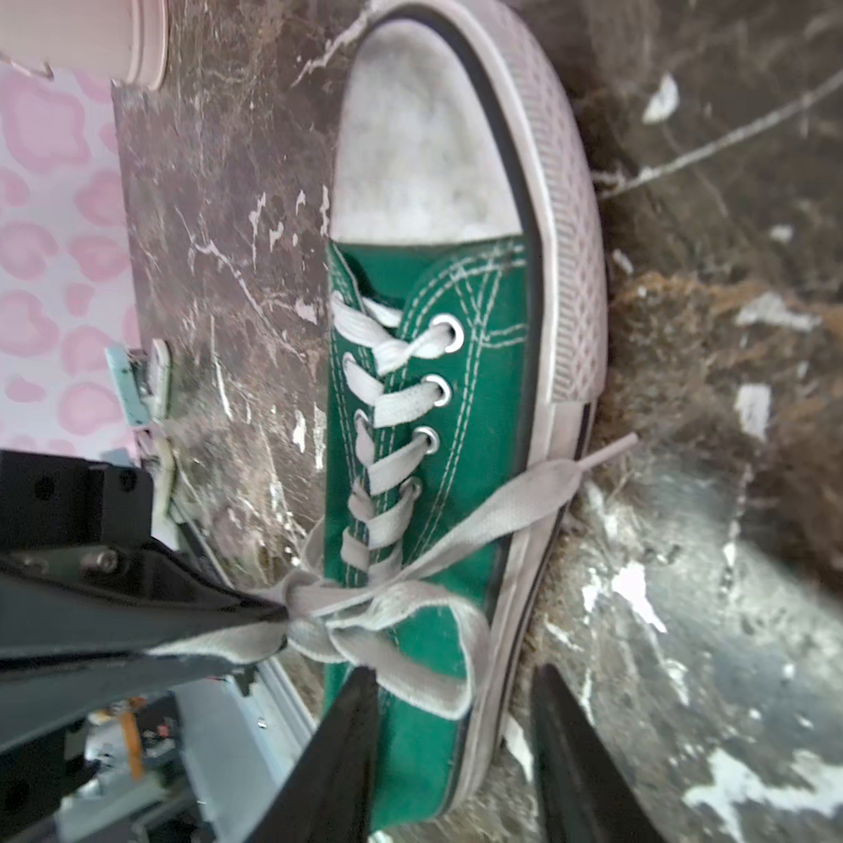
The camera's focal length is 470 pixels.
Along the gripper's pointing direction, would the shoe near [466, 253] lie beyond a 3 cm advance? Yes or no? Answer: Yes
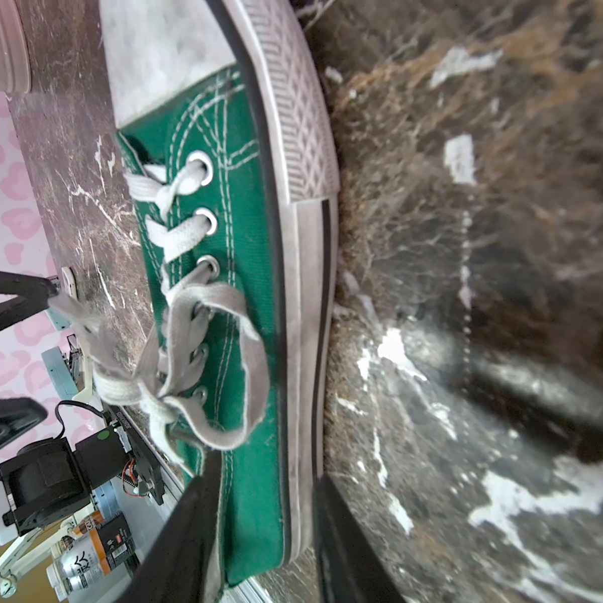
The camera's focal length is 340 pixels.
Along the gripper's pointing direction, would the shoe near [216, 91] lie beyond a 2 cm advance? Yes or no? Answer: Yes
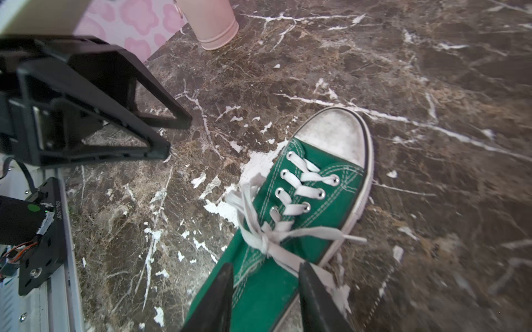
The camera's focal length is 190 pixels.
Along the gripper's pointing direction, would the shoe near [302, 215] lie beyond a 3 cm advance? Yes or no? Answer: Yes
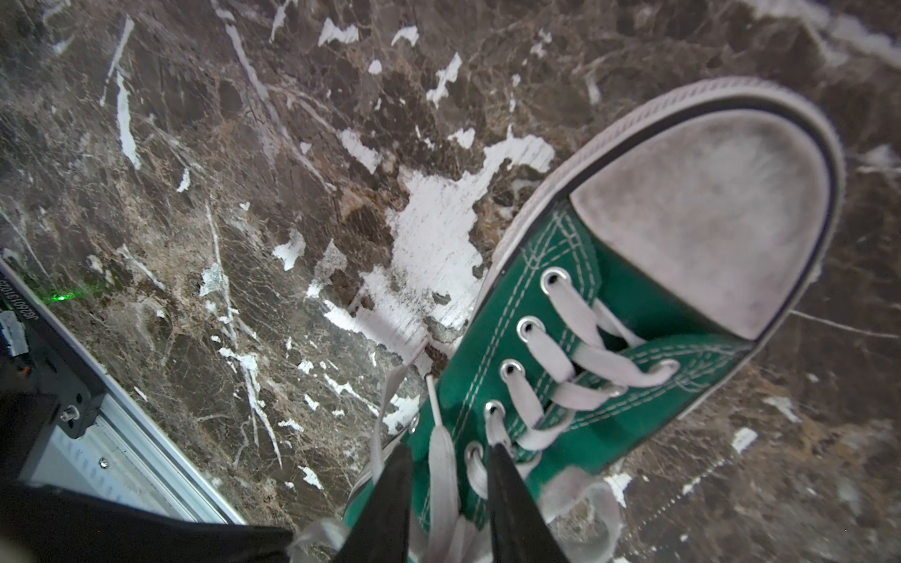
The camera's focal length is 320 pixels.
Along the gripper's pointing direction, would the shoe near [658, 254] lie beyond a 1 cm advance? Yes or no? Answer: Yes
